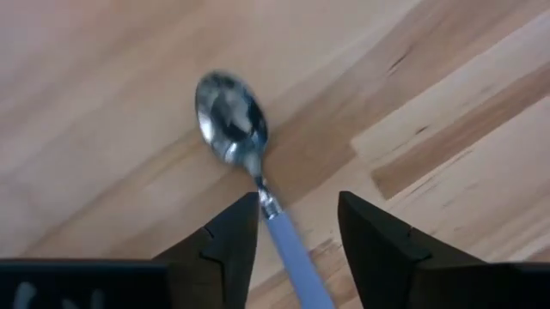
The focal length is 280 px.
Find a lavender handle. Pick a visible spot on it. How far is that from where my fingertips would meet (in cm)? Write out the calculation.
Where the fingertips would meet: pixel (302, 205), depth ≈ 11.0 cm
Lavender handle: pixel (312, 293), depth ≈ 17.3 cm
Forward = object depth − fingertip depth = 17.3 − 11.0 = 6.3 cm
Right of the fingertips ≈ 1.2 cm
Down from the fingertips ≈ 6.6 cm
Straight-line distance = √(forward² + right² + down²) = √(6.3² + 1.2² + 6.6²) = 9.2 cm
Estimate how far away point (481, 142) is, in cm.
17.0
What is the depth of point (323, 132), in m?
0.16
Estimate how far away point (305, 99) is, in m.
0.16
